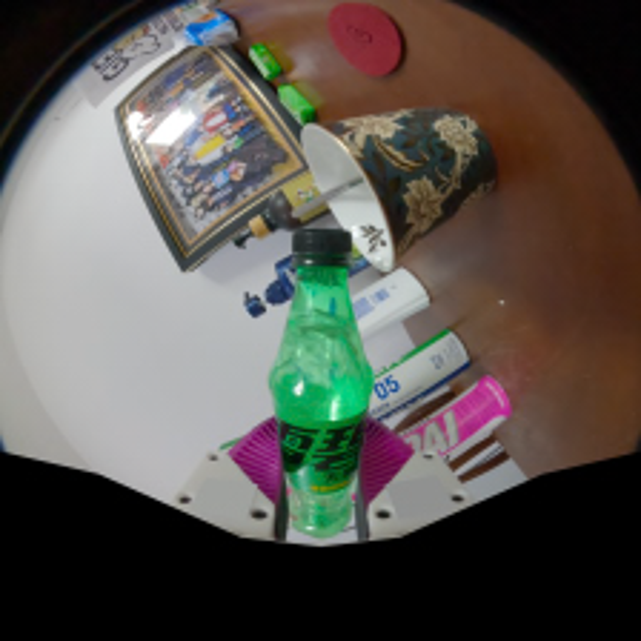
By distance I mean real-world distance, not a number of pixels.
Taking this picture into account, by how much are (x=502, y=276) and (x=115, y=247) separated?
2.450ft

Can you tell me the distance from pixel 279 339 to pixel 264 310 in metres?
0.202

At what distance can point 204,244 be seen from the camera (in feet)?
1.427

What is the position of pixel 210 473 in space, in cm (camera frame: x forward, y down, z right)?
(8.0, 6.3, -4.5)

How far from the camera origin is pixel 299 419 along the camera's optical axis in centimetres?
9.9

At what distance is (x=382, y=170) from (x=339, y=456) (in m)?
0.126

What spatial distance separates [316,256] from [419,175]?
0.059 meters

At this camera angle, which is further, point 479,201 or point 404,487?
point 479,201

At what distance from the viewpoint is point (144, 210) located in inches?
17.34

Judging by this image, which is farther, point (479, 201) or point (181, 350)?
point (181, 350)

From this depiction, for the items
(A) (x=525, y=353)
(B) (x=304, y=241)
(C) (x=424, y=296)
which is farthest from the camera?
(C) (x=424, y=296)

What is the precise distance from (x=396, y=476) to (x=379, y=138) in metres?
0.140

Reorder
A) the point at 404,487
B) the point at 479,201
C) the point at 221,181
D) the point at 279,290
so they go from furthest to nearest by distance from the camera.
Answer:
the point at 221,181, the point at 279,290, the point at 479,201, the point at 404,487

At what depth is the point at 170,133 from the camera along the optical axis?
13.54 inches

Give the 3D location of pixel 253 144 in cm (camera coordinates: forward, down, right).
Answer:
(37.1, -32.7, -12.7)

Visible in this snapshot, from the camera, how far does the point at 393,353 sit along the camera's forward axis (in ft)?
2.038

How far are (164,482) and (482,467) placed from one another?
121.9 centimetres

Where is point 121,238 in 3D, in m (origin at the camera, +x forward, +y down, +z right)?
(0.450, -0.203, -0.502)

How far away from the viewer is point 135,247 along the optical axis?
465mm

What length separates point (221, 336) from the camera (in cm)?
56.0

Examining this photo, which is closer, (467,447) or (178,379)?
(467,447)

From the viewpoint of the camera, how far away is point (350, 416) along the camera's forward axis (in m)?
0.100

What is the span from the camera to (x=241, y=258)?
511 millimetres
